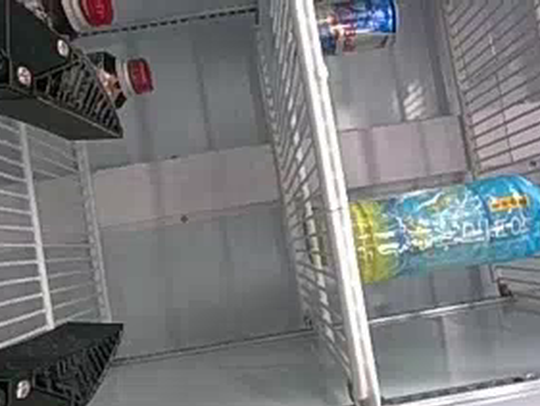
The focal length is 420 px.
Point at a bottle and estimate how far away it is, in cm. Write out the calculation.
Location: (485, 222)
Endpoints: (469, 184), (481, 261)
Size in the image = √((481 - 469)² + (261 - 184)²) = 78 px
Physical size ≈ 6.0 cm
Distance = focal length · physical size / size in the image = 420 · 6.0 / 78 = 32.3 cm
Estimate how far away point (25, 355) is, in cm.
13.0
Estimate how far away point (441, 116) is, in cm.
62.9
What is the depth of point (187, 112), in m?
0.629
